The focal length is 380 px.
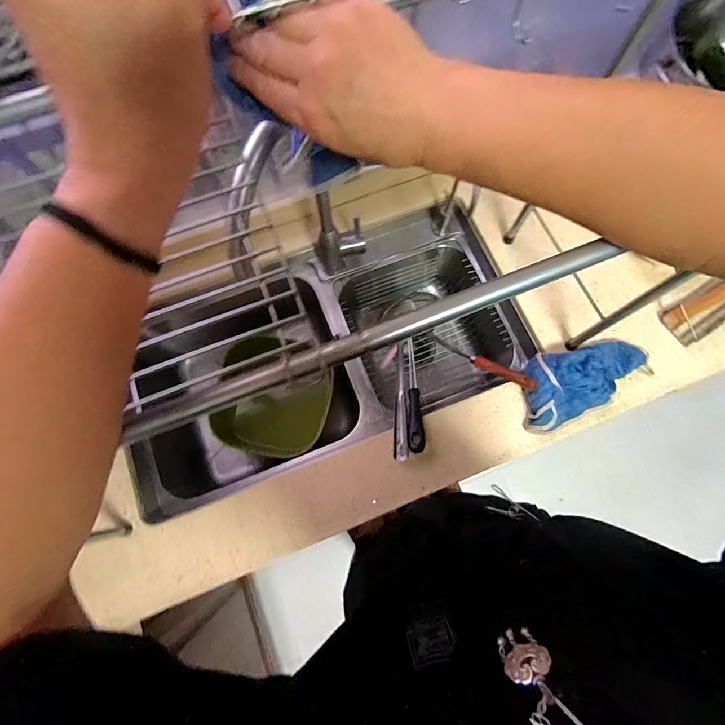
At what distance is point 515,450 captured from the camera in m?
0.657

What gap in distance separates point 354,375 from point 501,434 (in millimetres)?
291

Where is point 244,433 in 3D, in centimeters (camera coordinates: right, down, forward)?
(-27.1, 16.3, 86.6)

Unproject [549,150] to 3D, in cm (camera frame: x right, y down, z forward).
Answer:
(10.1, -11.5, 20.4)

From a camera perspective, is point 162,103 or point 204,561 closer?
point 162,103

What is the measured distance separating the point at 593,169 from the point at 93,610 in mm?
813

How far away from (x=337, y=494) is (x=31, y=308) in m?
0.564

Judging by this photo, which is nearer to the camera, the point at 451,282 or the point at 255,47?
the point at 255,47

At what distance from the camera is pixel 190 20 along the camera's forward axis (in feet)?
0.467

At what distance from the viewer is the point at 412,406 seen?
68.5cm

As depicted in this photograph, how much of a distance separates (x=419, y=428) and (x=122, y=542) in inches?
20.89

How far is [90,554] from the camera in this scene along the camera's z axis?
60.2 centimetres

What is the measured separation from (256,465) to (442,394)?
0.480 m

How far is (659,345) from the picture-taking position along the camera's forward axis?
70.1 cm

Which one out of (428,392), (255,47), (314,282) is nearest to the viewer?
(255,47)

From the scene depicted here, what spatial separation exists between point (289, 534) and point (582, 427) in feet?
1.782

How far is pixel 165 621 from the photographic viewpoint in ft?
2.559

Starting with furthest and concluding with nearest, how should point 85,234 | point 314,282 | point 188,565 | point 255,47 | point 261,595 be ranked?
point 261,595
point 314,282
point 188,565
point 255,47
point 85,234

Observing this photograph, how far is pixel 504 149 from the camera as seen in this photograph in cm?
21.5

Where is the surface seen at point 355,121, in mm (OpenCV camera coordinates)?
(-4, -152, 237)

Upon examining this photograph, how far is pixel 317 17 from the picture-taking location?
21.7cm

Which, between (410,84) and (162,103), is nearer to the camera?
(162,103)

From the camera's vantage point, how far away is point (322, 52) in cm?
22.0
